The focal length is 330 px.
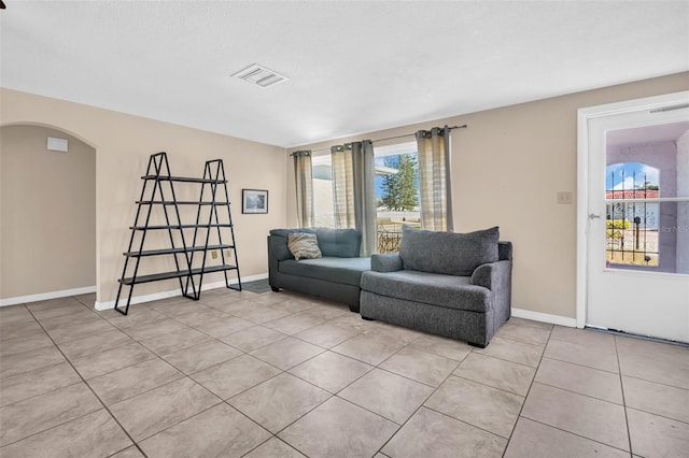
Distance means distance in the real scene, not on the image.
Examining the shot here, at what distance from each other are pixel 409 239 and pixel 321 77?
194cm

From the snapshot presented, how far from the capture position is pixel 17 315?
3584 mm

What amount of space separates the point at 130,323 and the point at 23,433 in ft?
5.81

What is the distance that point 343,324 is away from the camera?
332cm

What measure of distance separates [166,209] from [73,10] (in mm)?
2615

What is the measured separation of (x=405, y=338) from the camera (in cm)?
293

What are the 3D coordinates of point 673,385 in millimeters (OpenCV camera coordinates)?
(2087, 994, 2105)

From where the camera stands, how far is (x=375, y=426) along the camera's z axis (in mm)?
1715

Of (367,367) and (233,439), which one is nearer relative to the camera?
(233,439)

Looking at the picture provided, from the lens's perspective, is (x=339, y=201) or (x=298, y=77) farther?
(x=339, y=201)

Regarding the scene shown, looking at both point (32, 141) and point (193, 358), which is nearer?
point (193, 358)

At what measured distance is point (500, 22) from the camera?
81.7 inches

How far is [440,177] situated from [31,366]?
4.10 metres

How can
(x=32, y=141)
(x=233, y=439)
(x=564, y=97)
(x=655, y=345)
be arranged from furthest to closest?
1. (x=32, y=141)
2. (x=564, y=97)
3. (x=655, y=345)
4. (x=233, y=439)

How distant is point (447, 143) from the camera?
396 centimetres

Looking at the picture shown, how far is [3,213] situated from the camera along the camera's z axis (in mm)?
3941

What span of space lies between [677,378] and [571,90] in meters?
2.50

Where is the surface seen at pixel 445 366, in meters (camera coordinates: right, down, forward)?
(0.73, 0.99, 2.39)

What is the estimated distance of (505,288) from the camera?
3254 mm

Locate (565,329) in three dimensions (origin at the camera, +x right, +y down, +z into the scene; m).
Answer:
(2.12, 0.96, 3.18)

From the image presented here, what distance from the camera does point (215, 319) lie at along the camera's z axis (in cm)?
344

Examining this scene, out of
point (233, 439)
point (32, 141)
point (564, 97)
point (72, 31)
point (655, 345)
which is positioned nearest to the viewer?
point (233, 439)

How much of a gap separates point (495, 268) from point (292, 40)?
8.05 ft
